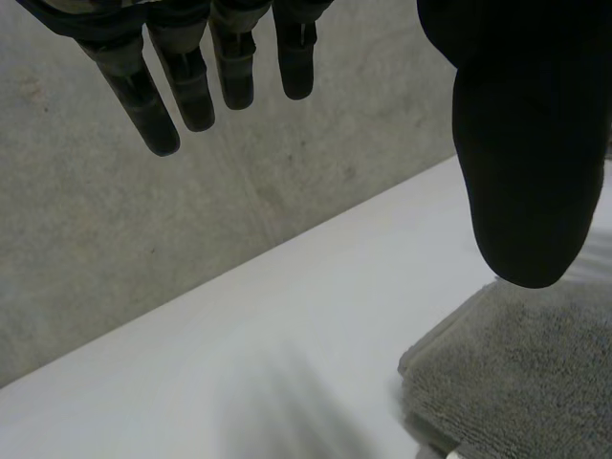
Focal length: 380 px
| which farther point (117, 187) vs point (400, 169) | Point (400, 169) |
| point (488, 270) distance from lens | 42.0 cm |
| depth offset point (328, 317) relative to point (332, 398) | 11.7 cm |
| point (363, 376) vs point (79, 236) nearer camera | Point (363, 376) |
